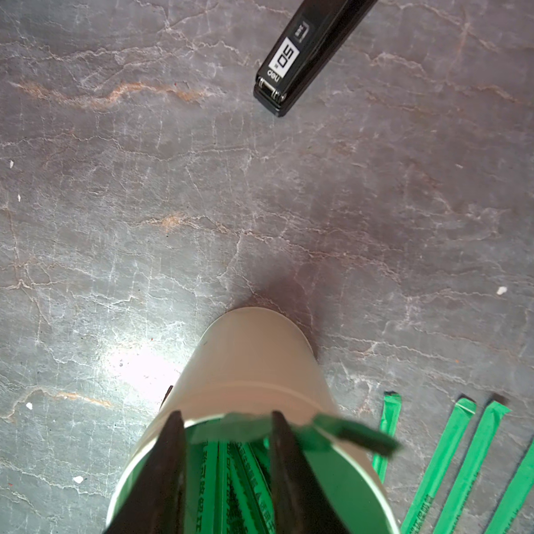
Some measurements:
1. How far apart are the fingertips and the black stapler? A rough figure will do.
~0.22 m
